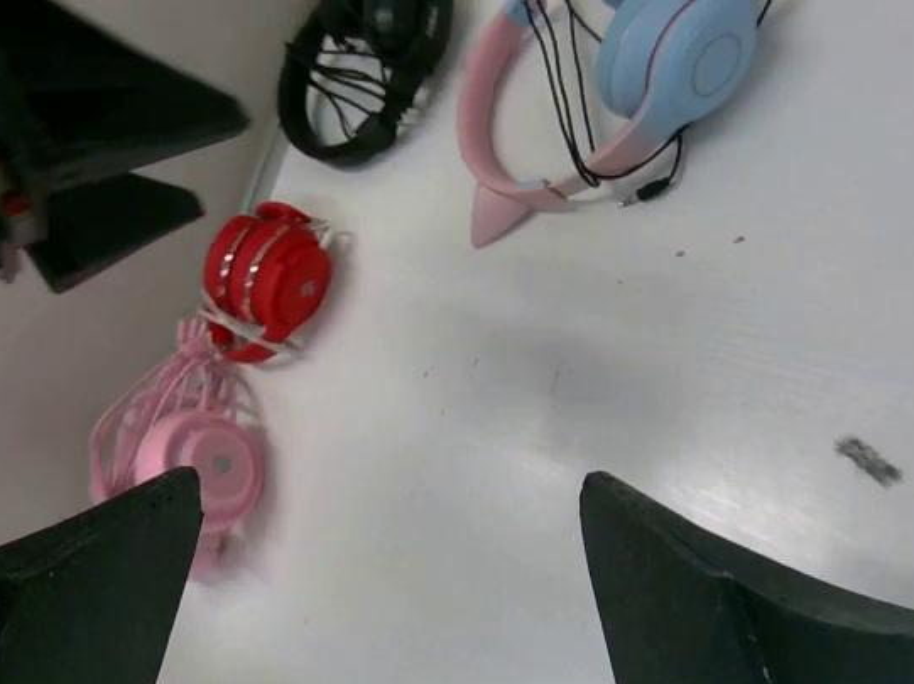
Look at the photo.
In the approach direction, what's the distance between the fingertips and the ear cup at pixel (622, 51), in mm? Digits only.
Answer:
303
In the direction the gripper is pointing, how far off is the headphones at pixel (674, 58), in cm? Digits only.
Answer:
28.4
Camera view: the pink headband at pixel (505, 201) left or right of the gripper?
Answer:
right
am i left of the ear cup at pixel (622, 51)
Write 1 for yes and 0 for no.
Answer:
1
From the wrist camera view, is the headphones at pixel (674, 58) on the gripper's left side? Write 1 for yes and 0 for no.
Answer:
0
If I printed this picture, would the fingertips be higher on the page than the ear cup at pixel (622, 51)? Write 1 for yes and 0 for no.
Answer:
0
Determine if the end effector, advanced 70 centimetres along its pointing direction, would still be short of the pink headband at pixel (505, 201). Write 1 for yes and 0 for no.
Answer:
0
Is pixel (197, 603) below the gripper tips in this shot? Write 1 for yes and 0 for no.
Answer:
1
